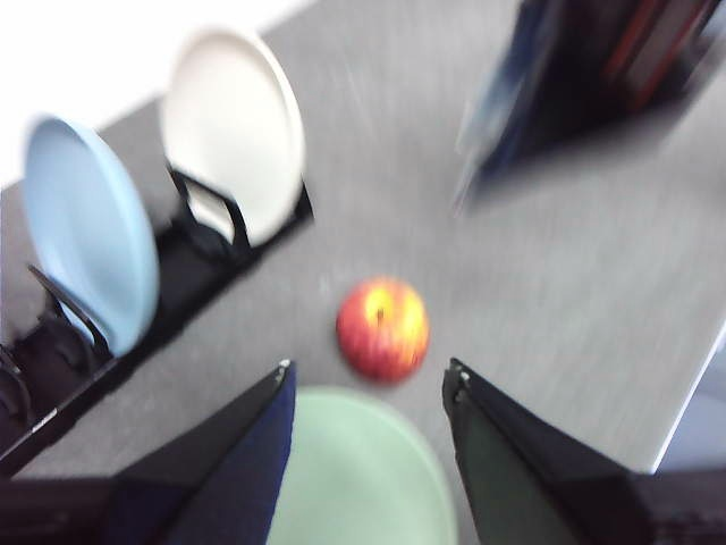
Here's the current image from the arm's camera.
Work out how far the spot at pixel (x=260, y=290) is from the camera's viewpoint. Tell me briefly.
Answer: The depth is 50.4 cm.
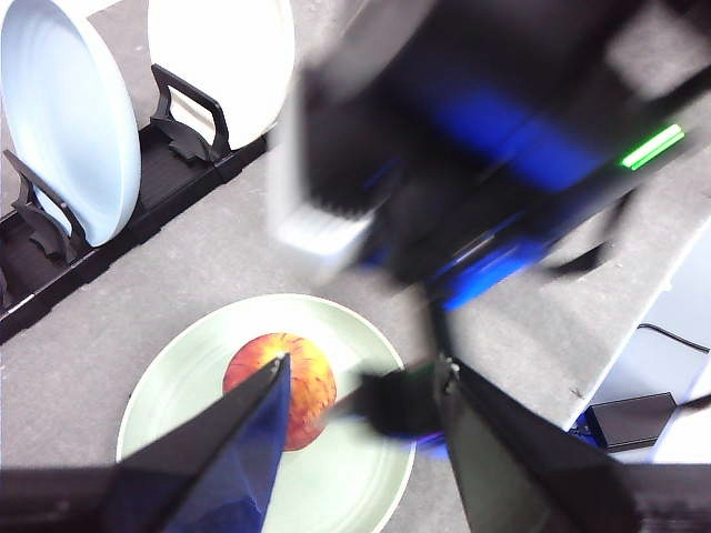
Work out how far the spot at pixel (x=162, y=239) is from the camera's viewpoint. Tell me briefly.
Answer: The depth is 47.1 cm.
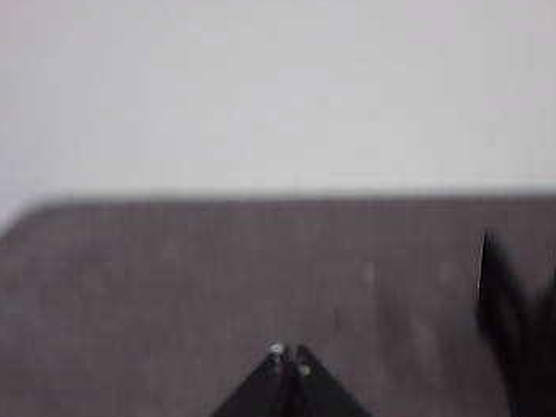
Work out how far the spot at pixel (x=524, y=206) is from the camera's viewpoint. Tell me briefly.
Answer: The depth is 75.2 cm.
